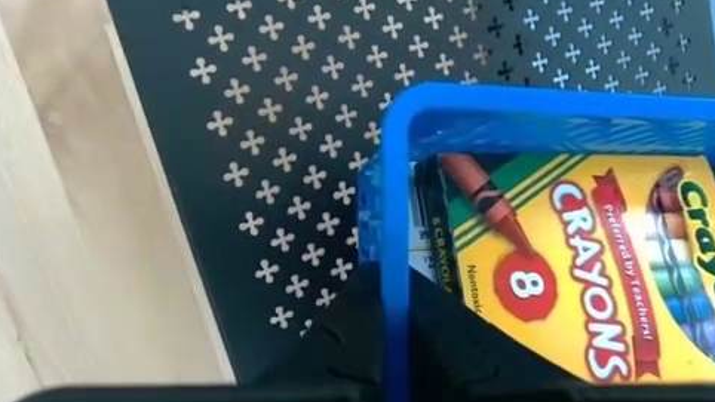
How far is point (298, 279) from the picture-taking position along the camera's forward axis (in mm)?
156

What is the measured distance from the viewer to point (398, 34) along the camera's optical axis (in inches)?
6.36

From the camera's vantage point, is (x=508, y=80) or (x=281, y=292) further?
(x=508, y=80)

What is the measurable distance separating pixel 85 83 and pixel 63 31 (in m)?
0.029

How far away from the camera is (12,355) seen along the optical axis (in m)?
0.262

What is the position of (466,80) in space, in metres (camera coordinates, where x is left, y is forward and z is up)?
(-0.039, 0.172, 0.043)

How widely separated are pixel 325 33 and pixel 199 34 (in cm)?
3.9

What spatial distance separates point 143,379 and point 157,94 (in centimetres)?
21.6

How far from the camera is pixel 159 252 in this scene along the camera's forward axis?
0.932 ft

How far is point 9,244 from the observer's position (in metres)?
0.257

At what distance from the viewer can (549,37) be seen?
18.2 centimetres

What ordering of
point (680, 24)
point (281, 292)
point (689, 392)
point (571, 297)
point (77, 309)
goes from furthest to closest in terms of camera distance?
point (77, 309)
point (680, 24)
point (281, 292)
point (571, 297)
point (689, 392)

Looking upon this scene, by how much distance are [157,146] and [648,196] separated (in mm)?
145

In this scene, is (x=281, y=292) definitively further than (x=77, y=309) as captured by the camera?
No

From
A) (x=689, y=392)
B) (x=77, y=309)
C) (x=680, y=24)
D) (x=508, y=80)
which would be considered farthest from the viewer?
(x=77, y=309)

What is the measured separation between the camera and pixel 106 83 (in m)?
0.267

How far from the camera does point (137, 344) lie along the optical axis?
28.4cm

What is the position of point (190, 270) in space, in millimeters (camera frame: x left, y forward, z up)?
(102, 291, -43)

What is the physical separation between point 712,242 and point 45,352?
317mm

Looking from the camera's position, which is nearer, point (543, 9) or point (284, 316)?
point (284, 316)

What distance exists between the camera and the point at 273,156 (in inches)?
5.91

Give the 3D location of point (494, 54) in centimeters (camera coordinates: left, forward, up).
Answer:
(-4.9, 17.5, 5.3)

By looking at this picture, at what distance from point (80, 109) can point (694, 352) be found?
0.295m
